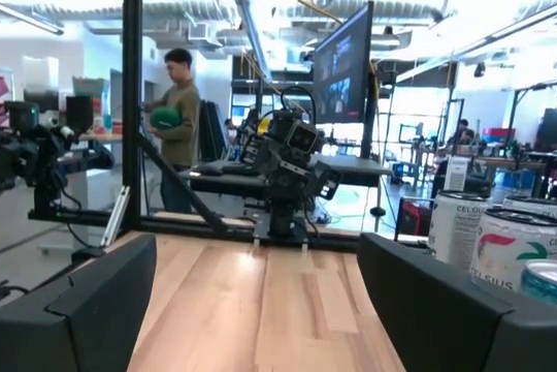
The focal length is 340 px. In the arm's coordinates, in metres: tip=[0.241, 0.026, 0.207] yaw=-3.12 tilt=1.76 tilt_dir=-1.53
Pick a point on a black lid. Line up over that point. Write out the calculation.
Black lid: pixel (524, 217)
Going straight down, the gripper lands: below the image
Error right in the image ≈ 0.253 m
Error up in the image ≈ 0.183 m
Image right, in the arm's axes = (cos(yaw), sin(yaw)) = (cos(-3.12), sin(-3.12)) = (-1.000, -0.022)
Image up, in the arm's axes = (-sin(yaw), cos(yaw)) = (0.022, -1.000)
Move = error right · image right + error up · image up = 0.253 · (-1.000, -0.022) + 0.183 · (0.022, -1.000) = (-0.249, -0.189) m
Target = tip + move = (0.241, 0.026) + (-0.249, -0.189) = (-0.008, -0.163) m
Distance to move = √((-0.249)² + (-0.189)²) = 0.313 m
Lined up before the move (within 0.02 m)? 0.313 ≥ 0.02, so no
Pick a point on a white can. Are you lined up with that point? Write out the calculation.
White can: pixel (519, 237)
Going straight down, the gripper lands: below the image
Error right in the image ≈ 0.237 m
Error up in the image ≈ 0.166 m
Image right, in the arm's axes = (cos(yaw), sin(yaw)) = (cos(-3.12), sin(-3.12)) = (-1.000, -0.022)
Image up, in the arm's axes = (-sin(yaw), cos(yaw)) = (0.022, -1.000)
Move = error right · image right + error up · image up = 0.237 · (-1.000, -0.022) + 0.166 · (0.022, -1.000) = (-0.233, -0.171) m
Target = tip + move = (0.241, 0.026) + (-0.233, -0.171) = (0.008, -0.145) m
Distance to move = √((-0.233)² + (-0.171)²) = 0.289 m
Lined up (within 0.02 m)? 0.289 ≥ 0.02, so no
